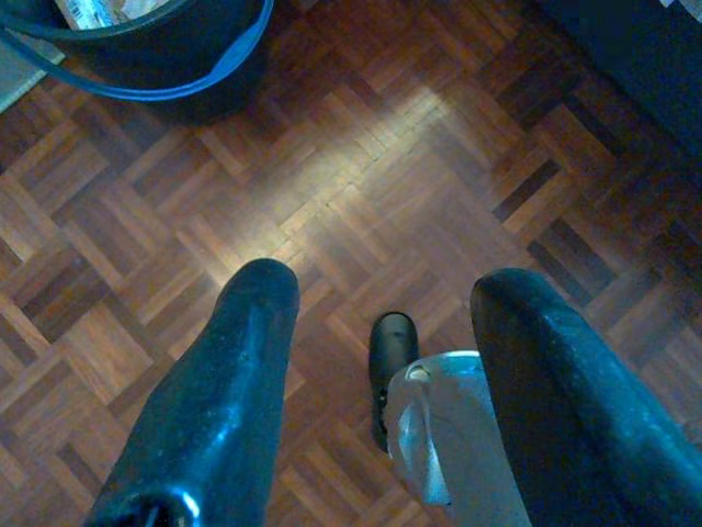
camera depth of the point at x=577, y=49 = 66.6 cm
viewer distance to the point at x=42, y=396 = 64.5 cm
camera depth of the point at x=217, y=114 = 66.9 cm
viewer distance to the point at x=59, y=402 = 64.5 cm
the point at x=608, y=94 depth value = 66.2 cm
distance from the point at x=59, y=402 to the point at x=577, y=49 = 94.2 cm
camera depth of the point at x=52, y=419 = 64.3 cm
the point at x=305, y=270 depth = 65.7 cm
